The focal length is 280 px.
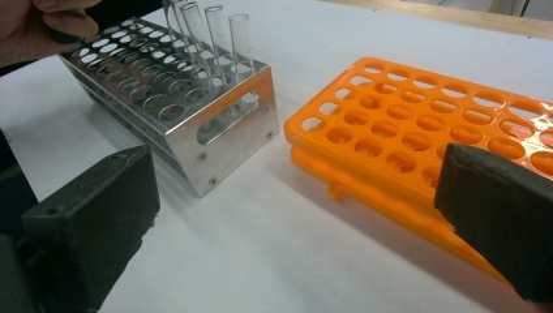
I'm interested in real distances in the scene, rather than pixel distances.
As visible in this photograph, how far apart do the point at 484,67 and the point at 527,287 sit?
1.077 feet

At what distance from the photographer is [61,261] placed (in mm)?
54

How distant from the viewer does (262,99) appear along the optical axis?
243 mm

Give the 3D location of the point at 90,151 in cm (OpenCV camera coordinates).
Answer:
(-19.8, -0.5, 30.1)

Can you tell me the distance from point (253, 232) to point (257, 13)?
16.65 inches

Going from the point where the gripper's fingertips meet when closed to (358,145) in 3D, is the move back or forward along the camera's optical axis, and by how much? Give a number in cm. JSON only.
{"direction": "forward", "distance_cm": 8.2}

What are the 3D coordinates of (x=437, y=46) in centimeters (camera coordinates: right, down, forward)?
(20.1, -13.7, 35.0)

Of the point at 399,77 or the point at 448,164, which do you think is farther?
the point at 399,77

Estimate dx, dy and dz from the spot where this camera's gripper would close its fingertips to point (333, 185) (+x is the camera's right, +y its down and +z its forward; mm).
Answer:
(33, 15, 95)

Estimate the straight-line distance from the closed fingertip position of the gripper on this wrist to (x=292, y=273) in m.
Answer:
0.103

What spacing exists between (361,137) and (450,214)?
0.116 metres

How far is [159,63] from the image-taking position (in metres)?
0.258

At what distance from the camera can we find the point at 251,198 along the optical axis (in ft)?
0.765

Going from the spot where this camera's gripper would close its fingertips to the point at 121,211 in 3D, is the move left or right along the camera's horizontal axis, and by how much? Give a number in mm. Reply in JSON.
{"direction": "left", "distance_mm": 46}

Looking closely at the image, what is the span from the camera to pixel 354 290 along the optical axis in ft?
0.575

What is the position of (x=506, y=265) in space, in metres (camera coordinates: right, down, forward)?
(0.054, 0.025, 0.066)

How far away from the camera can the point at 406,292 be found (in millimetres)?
170

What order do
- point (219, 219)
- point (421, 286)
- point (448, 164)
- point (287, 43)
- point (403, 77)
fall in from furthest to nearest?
point (287, 43) → point (403, 77) → point (219, 219) → point (421, 286) → point (448, 164)

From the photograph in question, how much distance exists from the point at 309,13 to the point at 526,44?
0.295m

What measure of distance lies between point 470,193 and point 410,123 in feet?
0.446

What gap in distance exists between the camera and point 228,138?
23.4 centimetres

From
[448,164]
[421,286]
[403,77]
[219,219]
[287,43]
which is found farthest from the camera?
[287,43]

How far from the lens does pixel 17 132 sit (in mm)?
345

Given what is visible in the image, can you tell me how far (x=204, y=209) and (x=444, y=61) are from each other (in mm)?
310

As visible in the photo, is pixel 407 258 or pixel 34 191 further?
pixel 34 191

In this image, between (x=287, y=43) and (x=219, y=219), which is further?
(x=287, y=43)

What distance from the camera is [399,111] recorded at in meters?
0.210
